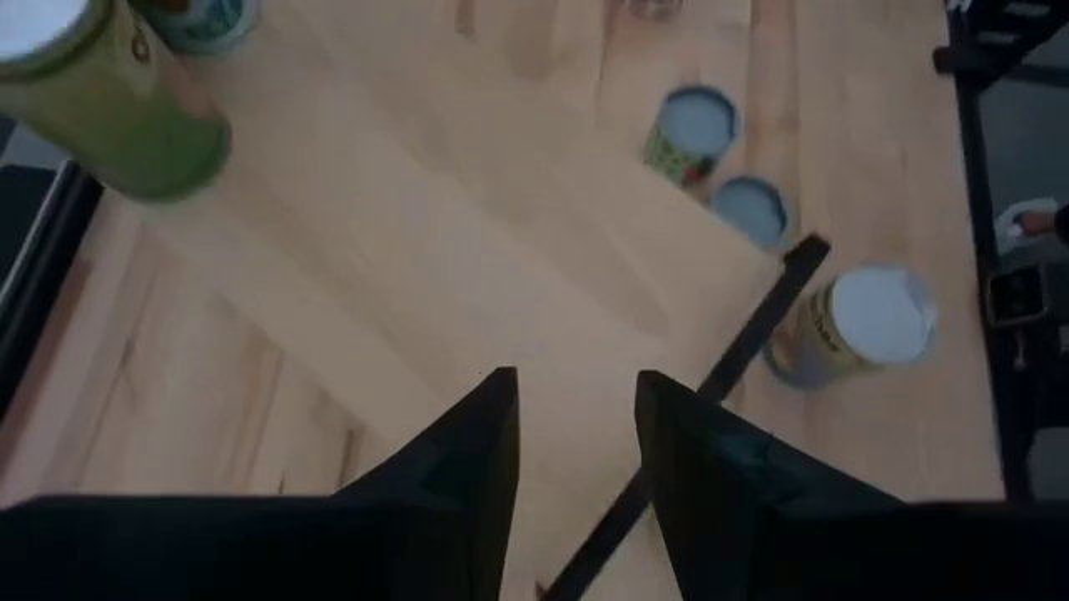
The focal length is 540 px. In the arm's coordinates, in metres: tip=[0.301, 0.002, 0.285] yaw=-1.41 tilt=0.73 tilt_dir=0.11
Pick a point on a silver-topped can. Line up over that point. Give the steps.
Silver-topped can: pixel (695, 127)
Going straight down, the gripper lands at: (547, 468)
Error right in the image ≈ 0.120 m
Error up in the image ≈ 0.259 m
Image right, in the arm's axes = (cos(yaw), sin(yaw)) = (cos(-1.41), sin(-1.41)) = (0.160, -0.987)
Image up, in the arm's axes = (-sin(yaw), cos(yaw)) = (0.987, 0.160)
Move = error right · image right + error up · image up = 0.120 · (0.160, -0.987) + 0.259 · (0.987, 0.160) = (0.275, -0.077) m
Target = tip + move = (0.301, 0.002) + (0.275, -0.077) = (0.576, -0.075) m
Distance to move = √(0.275² + (-0.077)²) = 0.286 m
Already lined up (within 0.02 m)? 0.286 ≥ 0.02, so no
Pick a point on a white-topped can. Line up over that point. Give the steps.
White-topped can: pixel (859, 331)
Going straight down, the gripper lands at: (547, 468)
Error right in the image ≈ 0.195 m
Error up in the image ≈ 0.085 m
Image right, in the arm's axes = (cos(yaw), sin(yaw)) = (cos(-1.41), sin(-1.41)) = (0.160, -0.987)
Image up, in the arm's axes = (-sin(yaw), cos(yaw)) = (0.987, 0.160)
Move = error right · image right + error up · image up = 0.195 · (0.160, -0.987) + 0.085 · (0.987, 0.160) = (0.115, -0.179) m
Target = tip + move = (0.301, 0.002) + (0.115, -0.179) = (0.416, -0.177) m
Distance to move = √(0.115² + (-0.179)²) = 0.213 m
Already lined up (within 0.02 m)? 0.213 ≥ 0.02, so no
